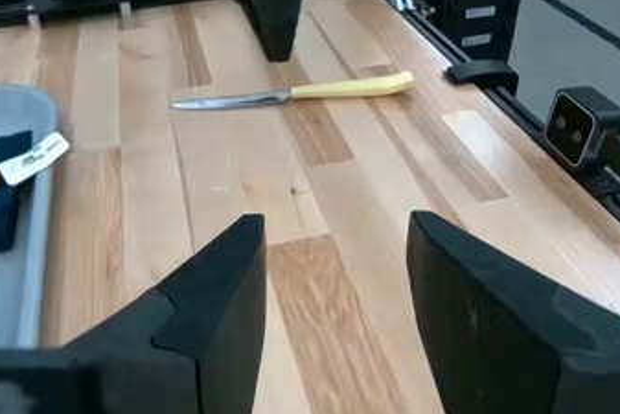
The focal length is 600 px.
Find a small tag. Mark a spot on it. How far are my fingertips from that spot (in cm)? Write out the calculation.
Where the fingertips would meet: at (342, 241), depth ~ 11.0 cm
Small tag: at (39, 159), depth ~ 43.0 cm
Forward = object depth - fingertip depth = 43.0 - 11.0 = 32.0 cm
Right of the fingertips ~ -18.9 cm
Down from the fingertips ~ -0.3 cm
Total distance = sqrt(forward**2 + right**2 + down**2) = sqrt(32.0**2 + (-18.9)**2 + (-0.3)**2) = 37.2 cm
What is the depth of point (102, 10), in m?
0.724
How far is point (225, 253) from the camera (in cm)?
8.7
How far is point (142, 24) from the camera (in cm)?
69.5
